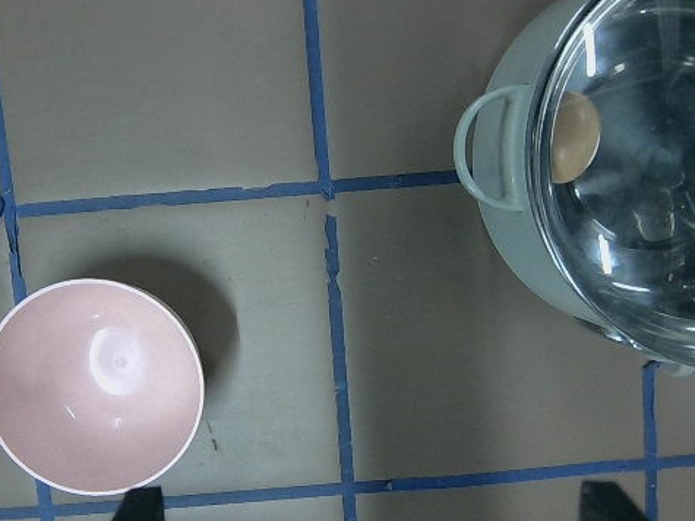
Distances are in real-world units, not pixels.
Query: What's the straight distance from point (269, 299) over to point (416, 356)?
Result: I get 122 millimetres.
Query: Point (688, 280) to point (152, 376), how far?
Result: 393 millimetres or so.
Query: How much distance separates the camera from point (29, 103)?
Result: 491 millimetres.
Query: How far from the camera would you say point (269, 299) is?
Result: Looks like 519 millimetres.
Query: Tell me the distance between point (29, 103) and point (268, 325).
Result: Looks like 243 millimetres.
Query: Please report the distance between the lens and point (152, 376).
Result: It's about 511 millimetres away.
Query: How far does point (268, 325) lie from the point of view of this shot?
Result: That's 521 millimetres.
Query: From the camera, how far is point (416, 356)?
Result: Close to 530 millimetres.
